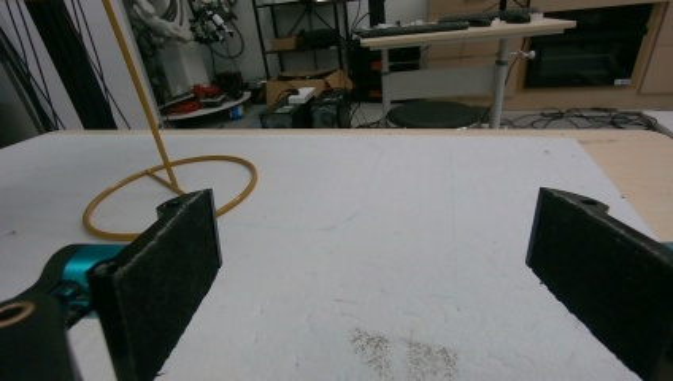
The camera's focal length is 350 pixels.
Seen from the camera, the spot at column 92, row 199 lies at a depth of 0.35 m.
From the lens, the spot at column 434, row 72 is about 1.78 m away.
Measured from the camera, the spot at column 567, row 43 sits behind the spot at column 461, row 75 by 0.41 m.
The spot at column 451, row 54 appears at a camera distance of 2.32 m.
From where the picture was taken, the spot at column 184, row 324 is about 0.08 m away.
